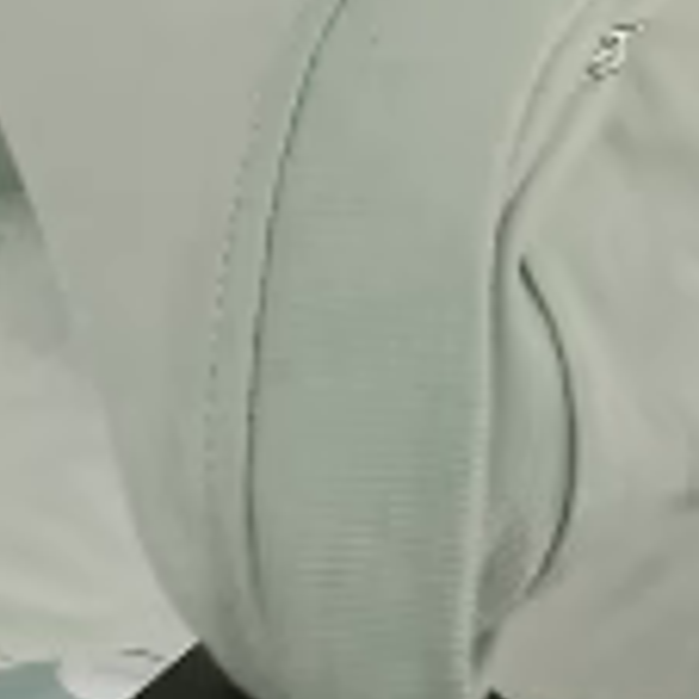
[request] So how far is the point at <151, 634> from the point at <9, 330>?
A: 2.8 inches B: 5.1 inches
[reply] A: 2.8 inches
[request] distance from camera to the point at <3, 306>?
A: 5.0 inches B: 10.8 inches C: 23.1 inches D: 2.3 inches
[reply] B: 10.8 inches
[request] What distance is the point at <9, 330> from the camera at?
A: 10.8 inches B: 2.8 inches C: 5.5 inches D: 1.4 inches
[reply] A: 10.8 inches
